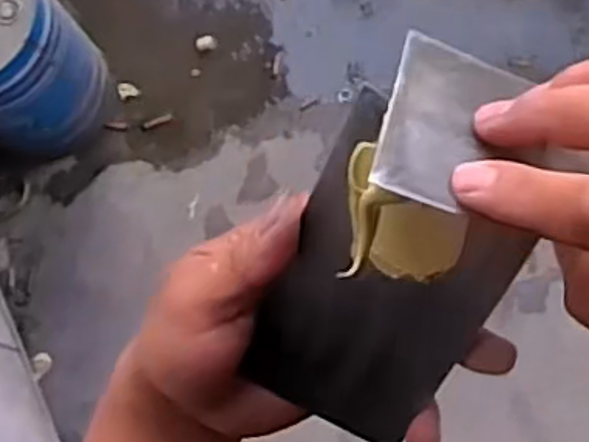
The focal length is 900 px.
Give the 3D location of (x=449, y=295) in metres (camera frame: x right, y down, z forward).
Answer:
(0.053, 0.026, 0.302)

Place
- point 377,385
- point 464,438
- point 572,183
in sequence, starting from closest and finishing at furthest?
point 572,183 → point 377,385 → point 464,438

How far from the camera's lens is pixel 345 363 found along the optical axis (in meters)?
0.340

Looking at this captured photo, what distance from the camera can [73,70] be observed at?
172.4cm

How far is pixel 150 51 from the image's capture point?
183.4 centimetres

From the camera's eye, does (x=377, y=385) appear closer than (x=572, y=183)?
No

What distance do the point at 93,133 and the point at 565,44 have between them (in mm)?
955

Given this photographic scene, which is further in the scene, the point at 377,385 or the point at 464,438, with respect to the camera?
the point at 464,438

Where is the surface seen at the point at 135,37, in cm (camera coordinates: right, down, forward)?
(-31.4, -36.7, 184.2)

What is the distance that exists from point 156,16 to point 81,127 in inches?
10.96

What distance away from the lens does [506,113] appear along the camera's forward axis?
0.920 feet

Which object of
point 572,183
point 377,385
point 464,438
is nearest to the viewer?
point 572,183

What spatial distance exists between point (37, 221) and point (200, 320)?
59.45 inches

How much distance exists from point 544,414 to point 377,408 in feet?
3.821

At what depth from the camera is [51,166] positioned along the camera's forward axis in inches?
70.28

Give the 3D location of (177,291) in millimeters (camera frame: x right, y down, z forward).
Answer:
(-42, 26, 336)

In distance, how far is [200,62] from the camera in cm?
182.0

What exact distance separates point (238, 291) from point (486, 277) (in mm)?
89

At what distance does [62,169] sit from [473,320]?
62.13 inches

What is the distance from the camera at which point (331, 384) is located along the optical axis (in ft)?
1.139

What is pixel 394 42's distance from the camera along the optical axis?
1760mm

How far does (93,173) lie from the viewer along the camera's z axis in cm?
177.0
